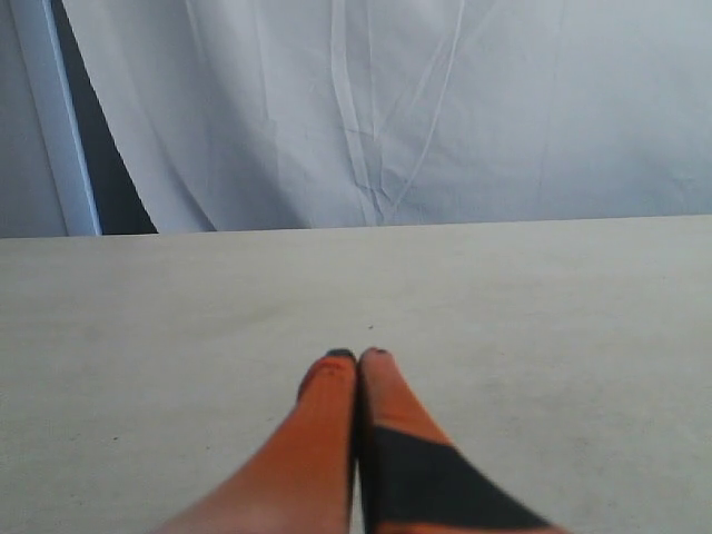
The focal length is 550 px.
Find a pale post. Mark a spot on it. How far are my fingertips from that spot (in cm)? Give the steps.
Where the fingertips would meet: pixel (362, 388), depth ≈ 12.0 cm
Pale post: pixel (61, 124), depth ≈ 78.1 cm
Ahead = object depth - fingertip depth = 78.1 - 12.0 = 66.1 cm
Right of the fingertips ≈ -41.6 cm
Down from the fingertips ≈ -19.9 cm
Total distance = sqrt(ahead^2 + right^2 + down^2) = sqrt(66.1^2 + (-41.6)^2 + (-19.9)^2) = 80.6 cm
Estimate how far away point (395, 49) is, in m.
0.743
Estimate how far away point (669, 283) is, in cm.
57.0
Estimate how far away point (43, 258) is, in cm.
63.6
